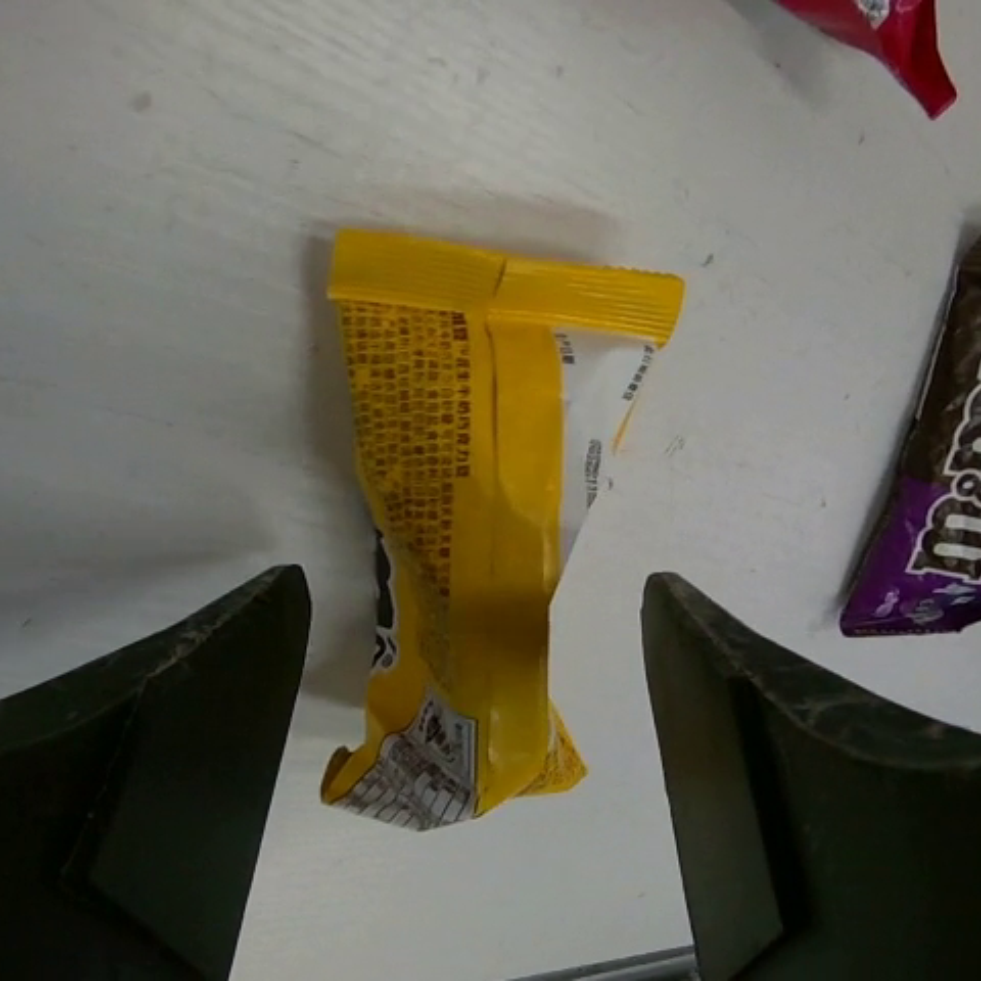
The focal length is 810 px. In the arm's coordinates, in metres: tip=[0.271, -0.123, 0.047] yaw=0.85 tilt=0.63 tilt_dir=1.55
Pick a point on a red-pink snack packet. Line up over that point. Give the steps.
Red-pink snack packet: pixel (890, 41)
Where the gripper would land: (470, 588)
Gap right in the picture ≈ 0.087 m
Gap up in the picture ≈ 0.091 m
Picture right, in the arm's axes = (cos(yaw), sin(yaw)) = (cos(0.85), sin(0.85)) = (0.660, 0.751)
Picture up, in the arm's axes = (-sin(yaw), cos(yaw)) = (-0.751, 0.660)
Move = gap right × picture right + gap up × picture up = 0.087 × (0.660, 0.751) + 0.091 × (-0.751, 0.660) = (-0.011, 0.125) m
Target = tip + move = (0.271, -0.123) + (-0.011, 0.125) = (0.260, 0.002) m
Distance to move = √((-0.011)² + 0.125²) = 0.125 m
Lined up already (within 0.02 m)? 0.125 ≥ 0.02, so no
